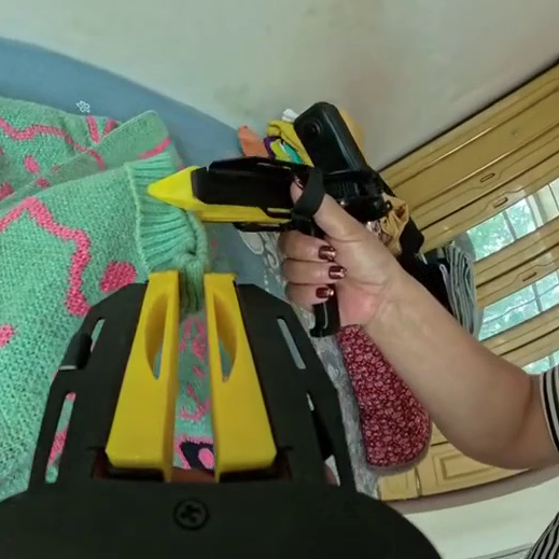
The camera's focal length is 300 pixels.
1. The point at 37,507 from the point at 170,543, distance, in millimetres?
Roughly 28 millimetres in a straight line.
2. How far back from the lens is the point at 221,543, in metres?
Its depth is about 0.042 metres.
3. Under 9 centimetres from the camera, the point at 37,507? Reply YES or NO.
YES.
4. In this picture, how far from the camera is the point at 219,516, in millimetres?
Roughly 46 millimetres from the viewpoint.
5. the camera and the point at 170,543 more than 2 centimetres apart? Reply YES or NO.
YES.
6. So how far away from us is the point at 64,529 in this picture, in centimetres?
The point at 64,529 sits about 3.4 centimetres away.
